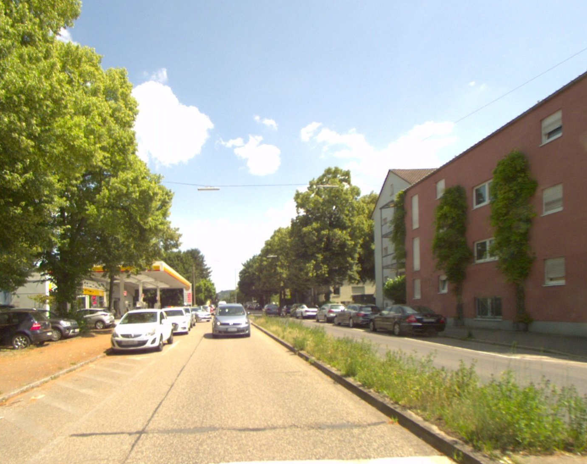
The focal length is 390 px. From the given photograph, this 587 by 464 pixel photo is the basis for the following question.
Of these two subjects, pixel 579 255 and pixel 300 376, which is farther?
pixel 579 255

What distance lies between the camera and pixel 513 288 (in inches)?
744

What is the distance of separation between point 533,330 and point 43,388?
18376 millimetres

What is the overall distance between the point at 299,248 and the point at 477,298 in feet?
80.4

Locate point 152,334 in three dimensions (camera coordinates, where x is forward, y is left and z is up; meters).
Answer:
(11.81, 4.69, -3.32)

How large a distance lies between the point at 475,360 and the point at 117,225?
16084mm

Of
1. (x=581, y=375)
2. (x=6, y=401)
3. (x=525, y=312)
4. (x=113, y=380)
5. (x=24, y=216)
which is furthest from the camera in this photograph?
(x=525, y=312)

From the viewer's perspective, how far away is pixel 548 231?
17.5 m

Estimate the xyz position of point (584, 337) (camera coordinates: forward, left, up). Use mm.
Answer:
(15357, -10070, -3905)

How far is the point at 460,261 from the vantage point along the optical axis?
2188cm

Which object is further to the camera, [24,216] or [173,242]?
[173,242]

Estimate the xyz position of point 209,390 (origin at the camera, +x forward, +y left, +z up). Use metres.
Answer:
(6.80, 1.61, -2.99)

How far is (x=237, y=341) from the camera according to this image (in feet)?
52.6

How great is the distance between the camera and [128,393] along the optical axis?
6.58m

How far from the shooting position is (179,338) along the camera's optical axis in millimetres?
18322

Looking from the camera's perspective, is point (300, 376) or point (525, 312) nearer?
point (300, 376)

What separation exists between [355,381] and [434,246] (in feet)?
56.0

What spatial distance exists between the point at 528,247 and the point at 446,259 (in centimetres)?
478

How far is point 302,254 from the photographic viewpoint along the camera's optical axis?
4509 centimetres

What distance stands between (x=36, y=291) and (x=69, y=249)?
21.8 m

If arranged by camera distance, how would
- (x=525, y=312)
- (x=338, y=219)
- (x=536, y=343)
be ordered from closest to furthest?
(x=536, y=343) < (x=525, y=312) < (x=338, y=219)

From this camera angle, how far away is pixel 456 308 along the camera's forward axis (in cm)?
2273

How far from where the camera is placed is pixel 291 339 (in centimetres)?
1334
